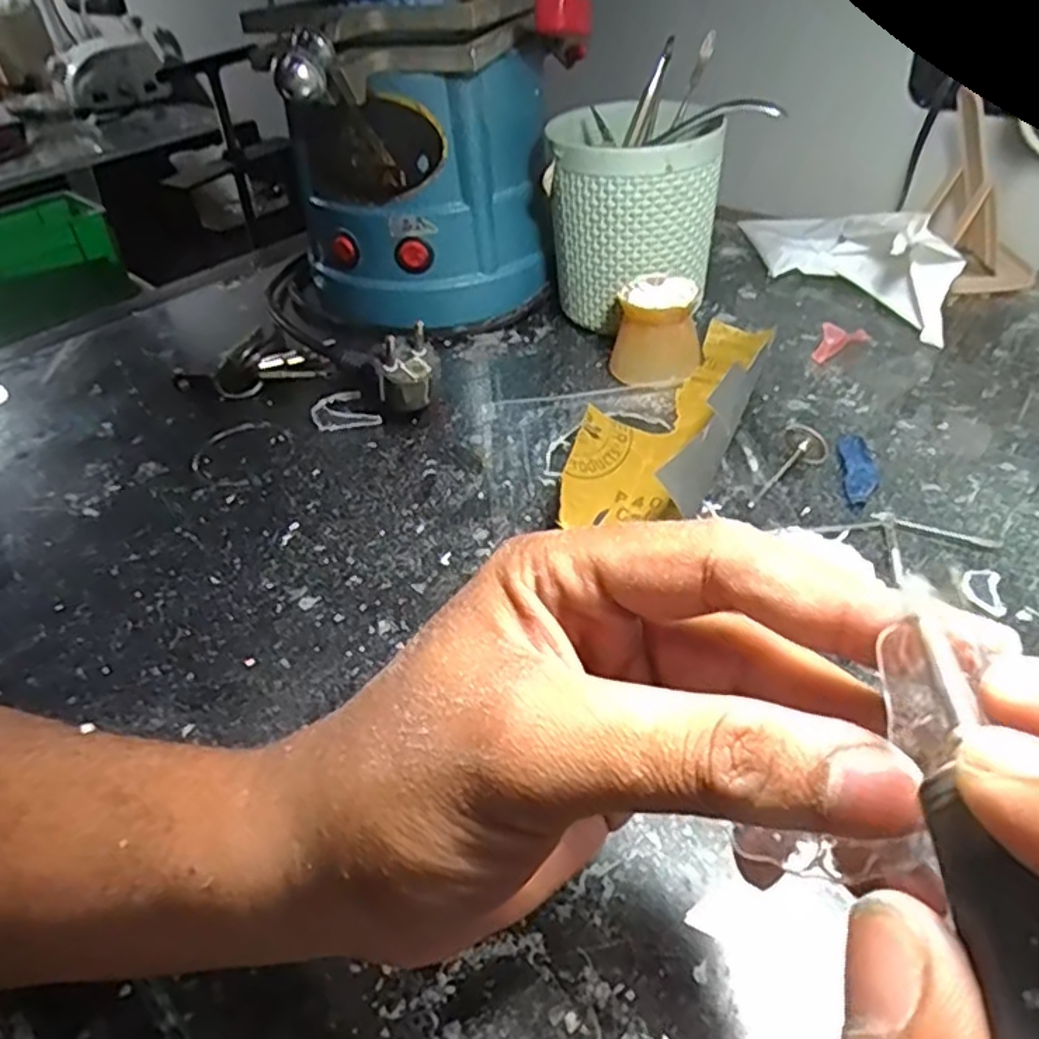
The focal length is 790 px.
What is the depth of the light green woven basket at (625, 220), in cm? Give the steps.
Endpoints: (588, 108), (588, 330)
Real size ≈ 13.3 cm
Apparent size = 330 - 108 = 222 px
Depth = focal length * real size / apparent size = 790 * 13.3 / 222 = 47.3 cm
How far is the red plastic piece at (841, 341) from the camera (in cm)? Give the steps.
Endpoints: (810, 358), (865, 331)
Real size ≈ 3.4 cm
Apparent size = sqrt((865 - 810)^2 + (358 - 331)^2) = 61 px
Depth = focal length * real size / apparent size = 790 * 3.4 / 61 = 44.0 cm
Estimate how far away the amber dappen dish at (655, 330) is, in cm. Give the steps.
Endpoints: (655, 274), (655, 385)
Real size ≈ 6.1 cm
Apparent size = 385 - 274 = 111 px
Depth = focal length * real size / apparent size = 790 * 6.1 / 111 = 43.4 cm
